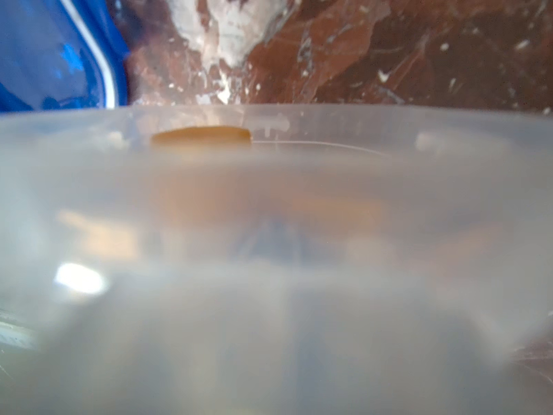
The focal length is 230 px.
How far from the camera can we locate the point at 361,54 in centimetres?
8.8

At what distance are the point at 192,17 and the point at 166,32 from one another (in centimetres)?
1.2

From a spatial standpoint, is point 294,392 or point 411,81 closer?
point 294,392

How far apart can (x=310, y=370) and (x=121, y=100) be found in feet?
0.39

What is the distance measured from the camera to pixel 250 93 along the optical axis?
0.10 meters

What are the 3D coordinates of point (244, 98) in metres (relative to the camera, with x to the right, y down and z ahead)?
(-0.014, -0.043, 0.098)

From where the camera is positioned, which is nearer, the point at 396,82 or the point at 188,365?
the point at 188,365

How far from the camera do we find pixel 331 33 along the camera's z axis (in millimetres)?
84

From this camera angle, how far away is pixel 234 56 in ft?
0.29

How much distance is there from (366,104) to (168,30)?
8.2 centimetres

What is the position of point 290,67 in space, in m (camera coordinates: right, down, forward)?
(0.005, -0.050, 0.091)

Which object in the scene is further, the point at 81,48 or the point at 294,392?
the point at 81,48

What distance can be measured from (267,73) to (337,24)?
1.12 inches

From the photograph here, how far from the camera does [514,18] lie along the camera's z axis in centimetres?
8.0

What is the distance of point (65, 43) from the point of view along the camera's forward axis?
0.287ft

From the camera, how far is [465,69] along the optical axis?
0.293ft

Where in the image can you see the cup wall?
(261, 233)

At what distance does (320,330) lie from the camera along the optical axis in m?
0.06
